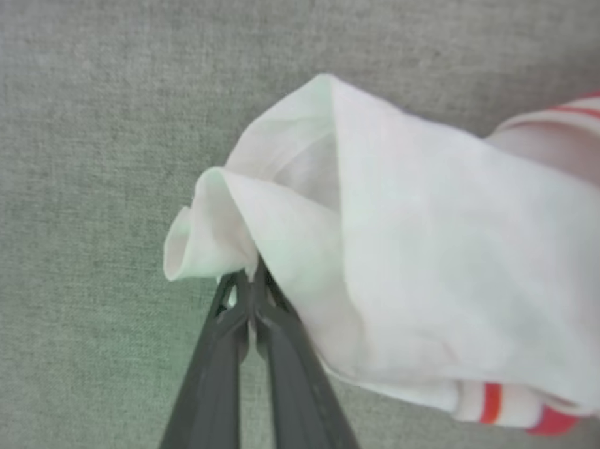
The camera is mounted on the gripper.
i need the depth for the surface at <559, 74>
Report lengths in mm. About 97 mm
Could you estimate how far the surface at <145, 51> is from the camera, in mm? About 87 mm
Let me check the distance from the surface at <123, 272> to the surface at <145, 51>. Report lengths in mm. About 68 mm
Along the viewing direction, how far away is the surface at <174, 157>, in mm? About 92 mm
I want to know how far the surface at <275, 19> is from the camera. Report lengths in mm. About 89 mm
